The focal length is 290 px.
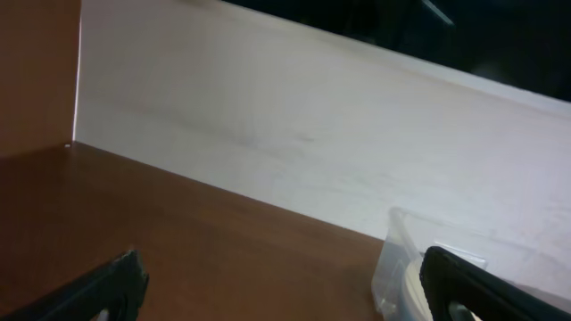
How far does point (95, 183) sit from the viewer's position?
54.0 cm

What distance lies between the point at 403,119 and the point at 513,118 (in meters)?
0.207

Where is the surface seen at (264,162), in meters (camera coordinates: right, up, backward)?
(-0.049, -0.003, -0.645)

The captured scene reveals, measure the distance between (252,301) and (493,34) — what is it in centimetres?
66.6

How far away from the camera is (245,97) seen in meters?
0.614

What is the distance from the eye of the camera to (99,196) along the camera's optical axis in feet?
1.653

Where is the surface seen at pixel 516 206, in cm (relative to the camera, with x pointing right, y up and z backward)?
(48.2, -9.5, -60.3)

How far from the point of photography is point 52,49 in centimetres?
57.3

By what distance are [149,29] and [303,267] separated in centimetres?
56.5

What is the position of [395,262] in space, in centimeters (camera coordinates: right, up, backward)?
(15.7, -14.6, -41.5)

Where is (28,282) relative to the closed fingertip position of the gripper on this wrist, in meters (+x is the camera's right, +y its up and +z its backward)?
(-0.284, -0.100, -0.222)

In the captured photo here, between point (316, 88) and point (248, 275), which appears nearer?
point (248, 275)

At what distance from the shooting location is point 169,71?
61.9 centimetres

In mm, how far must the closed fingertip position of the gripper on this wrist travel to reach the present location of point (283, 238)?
465

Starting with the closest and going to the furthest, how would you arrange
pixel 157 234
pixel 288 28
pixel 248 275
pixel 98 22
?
pixel 248 275 → pixel 157 234 → pixel 288 28 → pixel 98 22

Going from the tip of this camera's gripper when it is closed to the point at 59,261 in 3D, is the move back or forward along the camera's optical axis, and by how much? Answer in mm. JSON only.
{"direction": "forward", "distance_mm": 258}

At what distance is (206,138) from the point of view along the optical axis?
2.122 ft

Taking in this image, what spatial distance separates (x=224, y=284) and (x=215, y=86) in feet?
1.313

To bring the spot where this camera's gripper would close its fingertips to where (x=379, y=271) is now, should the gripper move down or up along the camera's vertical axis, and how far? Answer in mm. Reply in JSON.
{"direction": "down", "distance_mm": 141}

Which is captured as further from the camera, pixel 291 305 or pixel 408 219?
pixel 408 219

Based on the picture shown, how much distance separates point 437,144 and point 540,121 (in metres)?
0.191

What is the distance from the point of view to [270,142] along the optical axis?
2.071 ft

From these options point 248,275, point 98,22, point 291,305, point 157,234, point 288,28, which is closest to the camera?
point 291,305

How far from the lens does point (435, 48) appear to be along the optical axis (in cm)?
59.5

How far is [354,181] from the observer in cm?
63.1

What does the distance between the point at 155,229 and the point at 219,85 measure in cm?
31.7

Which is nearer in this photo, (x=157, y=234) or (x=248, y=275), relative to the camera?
(x=248, y=275)
